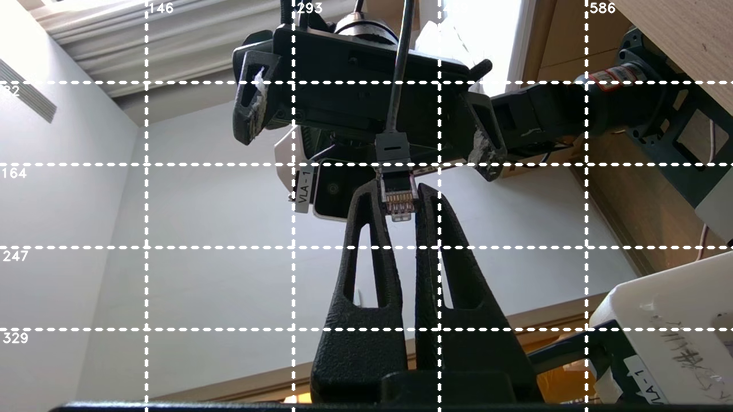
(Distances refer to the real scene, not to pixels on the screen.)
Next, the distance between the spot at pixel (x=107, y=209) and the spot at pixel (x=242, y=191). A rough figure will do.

Going straight from the spot at pixel (x=107, y=209) to the spot at pixel (x=242, y=191) covers 0.8 m.

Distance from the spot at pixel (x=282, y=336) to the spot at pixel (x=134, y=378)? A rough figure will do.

The Euclidean distance from the spot at pixel (x=134, y=378) to the spot at pixel (x=282, y=336) measures 0.7 m.

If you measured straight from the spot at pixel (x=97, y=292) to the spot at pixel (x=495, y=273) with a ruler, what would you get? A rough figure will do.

The direct distance between the spot at pixel (x=97, y=292) and the spot at pixel (x=495, y=273) works out to 2.0 m.

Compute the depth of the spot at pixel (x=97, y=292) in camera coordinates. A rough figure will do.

The distance between the camera and the spot at pixel (x=97, y=292) comes out to 1.9 m.

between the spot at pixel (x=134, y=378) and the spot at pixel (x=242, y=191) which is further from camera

Of the two, the spot at pixel (x=134, y=378) and the spot at pixel (x=242, y=191), the farther is the spot at pixel (x=242, y=191).

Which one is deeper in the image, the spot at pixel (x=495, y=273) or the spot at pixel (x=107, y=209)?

Out of the spot at pixel (x=107, y=209) and the spot at pixel (x=495, y=273), the one further from the camera is the spot at pixel (x=107, y=209).

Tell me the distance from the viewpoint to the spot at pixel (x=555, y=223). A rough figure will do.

The photo places the spot at pixel (x=555, y=223) at a depth of 1.7 m.

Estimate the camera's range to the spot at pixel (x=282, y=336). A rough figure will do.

In camera coordinates, the spot at pixel (x=282, y=336) has a depth of 1.6 m.

